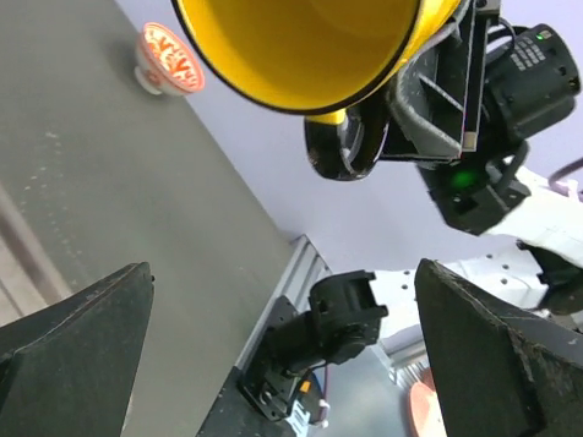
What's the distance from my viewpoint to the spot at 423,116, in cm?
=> about 23.1 centimetres
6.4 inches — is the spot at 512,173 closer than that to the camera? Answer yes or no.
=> no
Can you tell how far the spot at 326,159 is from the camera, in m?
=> about 0.176 metres
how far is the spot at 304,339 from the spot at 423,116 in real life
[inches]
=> about 15.2 inches
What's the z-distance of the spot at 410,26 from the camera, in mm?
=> about 133 millimetres
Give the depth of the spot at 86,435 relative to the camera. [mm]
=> about 101 millimetres
